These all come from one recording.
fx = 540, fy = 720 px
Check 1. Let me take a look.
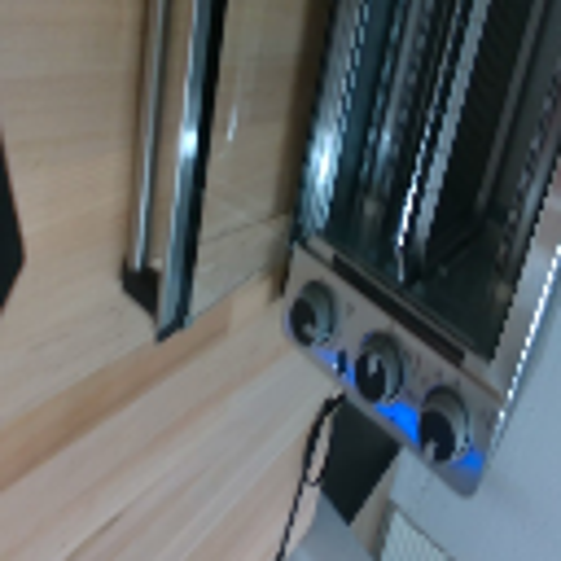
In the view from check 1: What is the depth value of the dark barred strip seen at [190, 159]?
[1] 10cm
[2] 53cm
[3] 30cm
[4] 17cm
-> [3] 30cm
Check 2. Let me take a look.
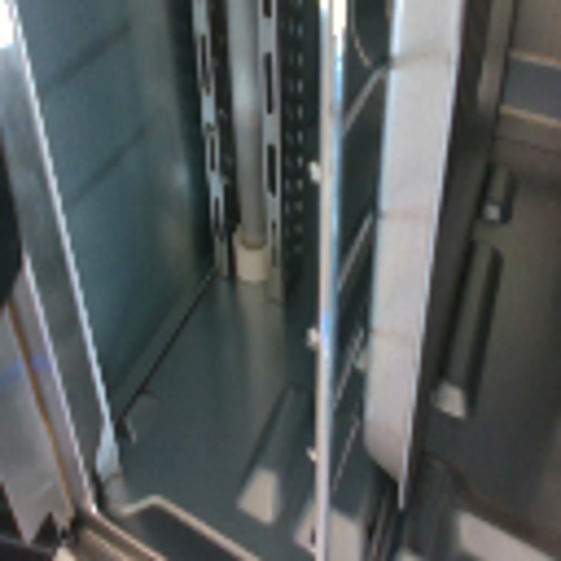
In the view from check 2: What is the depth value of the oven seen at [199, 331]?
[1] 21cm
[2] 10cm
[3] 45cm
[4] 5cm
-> [1] 21cm
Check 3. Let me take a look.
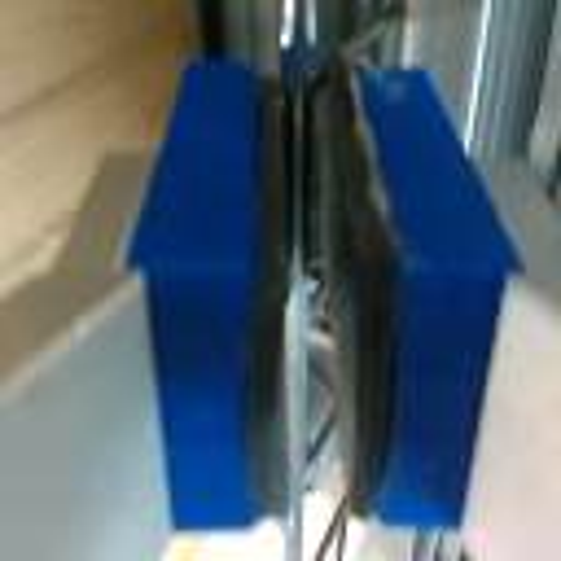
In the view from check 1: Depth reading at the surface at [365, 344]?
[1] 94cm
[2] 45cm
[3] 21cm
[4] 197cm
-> [2] 45cm
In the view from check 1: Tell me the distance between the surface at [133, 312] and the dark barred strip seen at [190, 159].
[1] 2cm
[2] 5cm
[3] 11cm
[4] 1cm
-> [3] 11cm
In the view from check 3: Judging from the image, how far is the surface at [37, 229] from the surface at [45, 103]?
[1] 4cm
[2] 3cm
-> [2] 3cm
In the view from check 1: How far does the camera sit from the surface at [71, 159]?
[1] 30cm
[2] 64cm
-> [1] 30cm
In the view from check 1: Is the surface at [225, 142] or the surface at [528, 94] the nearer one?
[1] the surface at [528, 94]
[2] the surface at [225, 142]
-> [2] the surface at [225, 142]
